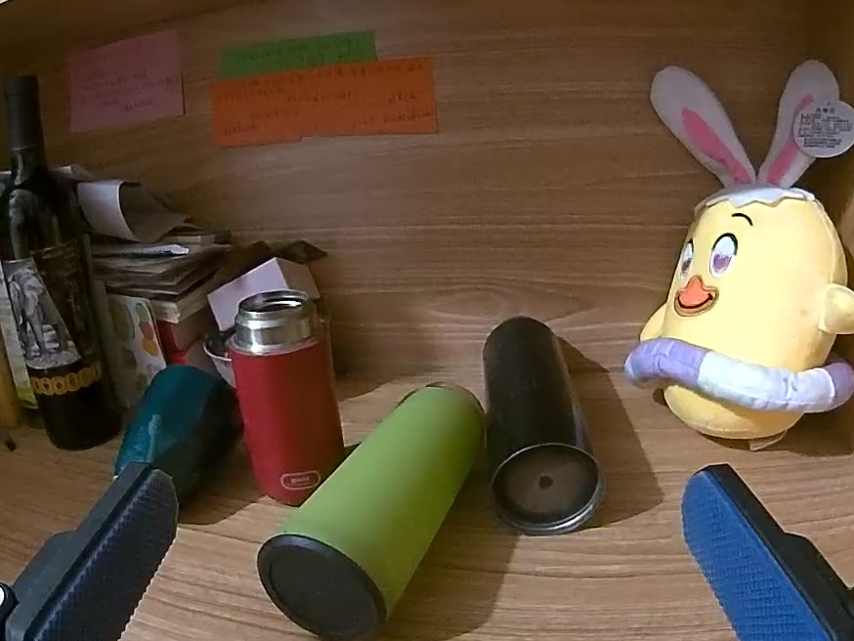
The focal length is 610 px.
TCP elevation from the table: 15.7 cm
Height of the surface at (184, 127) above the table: 24.2 cm
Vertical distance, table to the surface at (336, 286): 8.0 cm
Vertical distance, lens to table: 23.3 cm
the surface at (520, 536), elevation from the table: 0.0 cm
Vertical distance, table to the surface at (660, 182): 17.0 cm
